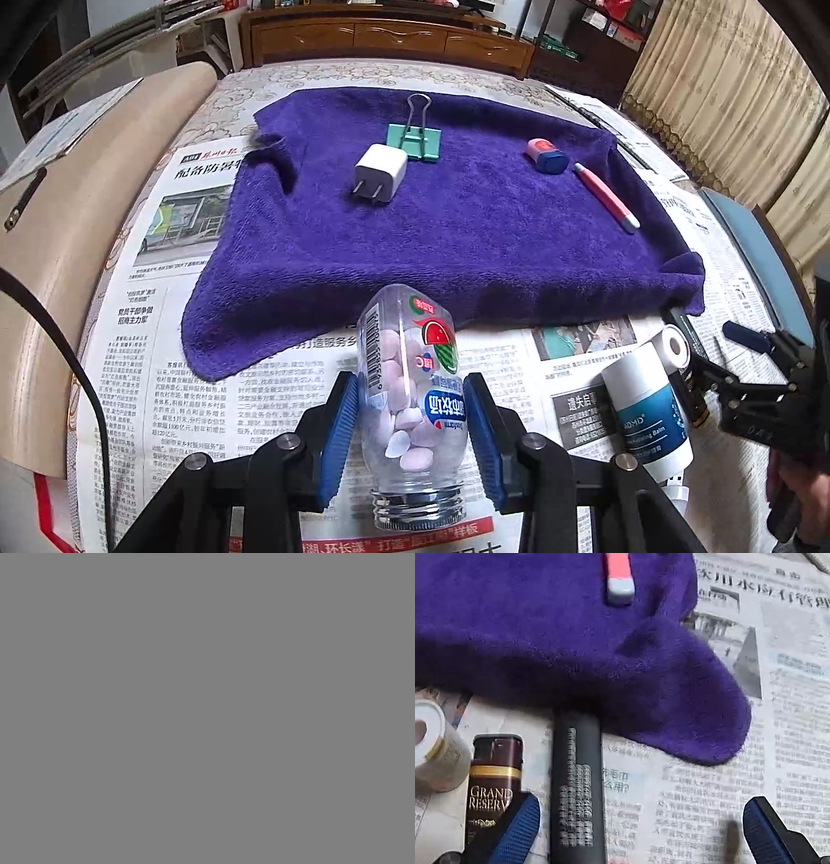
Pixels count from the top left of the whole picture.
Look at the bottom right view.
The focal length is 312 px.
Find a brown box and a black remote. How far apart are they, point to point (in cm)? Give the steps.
Brown box: pixel (495, 772), depth ≈ 11.3 cm
Black remote: pixel (577, 722), depth ≈ 12.7 cm
Offset across the image ≈ 3.7 cm
Depth offset = 12.7 − 11.3 = 1.4 cm
Total distance = √(offset across the image² + depth offset²) = √(3.7² + 1.4²) = 4.0 cm
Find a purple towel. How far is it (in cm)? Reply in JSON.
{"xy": [515, 616], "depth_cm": 16.5}
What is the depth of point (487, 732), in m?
0.131
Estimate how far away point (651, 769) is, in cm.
13.3
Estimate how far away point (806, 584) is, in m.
0.226
